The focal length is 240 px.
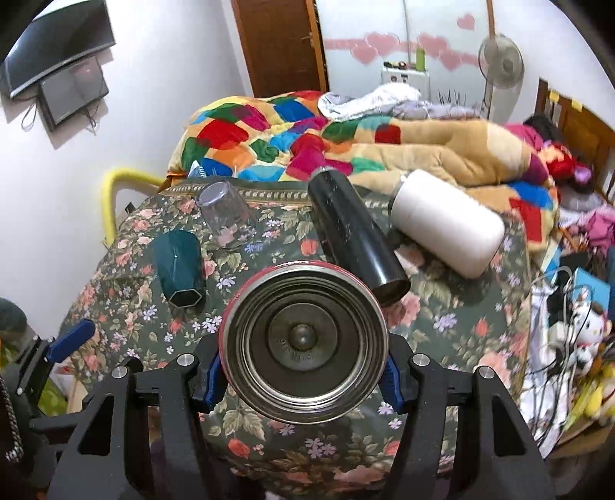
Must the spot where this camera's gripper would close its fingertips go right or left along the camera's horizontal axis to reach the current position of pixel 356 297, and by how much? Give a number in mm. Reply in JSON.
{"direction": "right", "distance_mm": 19}

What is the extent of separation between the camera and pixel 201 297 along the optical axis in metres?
0.282

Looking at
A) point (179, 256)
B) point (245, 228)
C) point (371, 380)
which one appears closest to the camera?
point (371, 380)

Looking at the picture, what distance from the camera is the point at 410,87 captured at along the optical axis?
0.758 m

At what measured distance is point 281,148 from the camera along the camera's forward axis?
0.726 metres

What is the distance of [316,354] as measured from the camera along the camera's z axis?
0.301 feet

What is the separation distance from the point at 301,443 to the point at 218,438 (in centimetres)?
8.9

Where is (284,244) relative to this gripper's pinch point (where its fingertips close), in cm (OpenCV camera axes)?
(-2.2, -4.9, 19.4)

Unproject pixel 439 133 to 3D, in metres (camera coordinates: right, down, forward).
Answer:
(0.385, -0.331, 0.509)

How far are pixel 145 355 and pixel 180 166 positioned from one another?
709mm

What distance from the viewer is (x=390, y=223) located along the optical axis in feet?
1.027

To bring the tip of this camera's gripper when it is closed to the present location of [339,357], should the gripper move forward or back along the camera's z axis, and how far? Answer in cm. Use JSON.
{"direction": "back", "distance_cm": 4.0}

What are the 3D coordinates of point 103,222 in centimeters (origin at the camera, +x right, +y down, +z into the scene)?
(-106.6, -17.1, 96.1)

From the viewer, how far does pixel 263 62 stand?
6.493ft

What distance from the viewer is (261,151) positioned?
70.3 cm

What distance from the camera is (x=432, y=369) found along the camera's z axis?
0.068 m

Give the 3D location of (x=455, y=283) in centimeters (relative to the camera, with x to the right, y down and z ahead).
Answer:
(18.6, 3.5, 24.0)

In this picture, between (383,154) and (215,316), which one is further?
(383,154)

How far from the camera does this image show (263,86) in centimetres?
222.9

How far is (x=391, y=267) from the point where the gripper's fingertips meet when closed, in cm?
11.6

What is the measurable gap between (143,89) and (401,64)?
1.801m

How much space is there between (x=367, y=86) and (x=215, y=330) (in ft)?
6.860

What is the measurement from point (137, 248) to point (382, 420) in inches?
20.81

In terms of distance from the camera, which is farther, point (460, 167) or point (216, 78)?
point (216, 78)

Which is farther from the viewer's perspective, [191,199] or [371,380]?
[191,199]

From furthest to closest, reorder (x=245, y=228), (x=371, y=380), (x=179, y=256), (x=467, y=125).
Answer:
(x=467, y=125) > (x=245, y=228) > (x=179, y=256) > (x=371, y=380)

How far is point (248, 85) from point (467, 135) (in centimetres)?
265.3
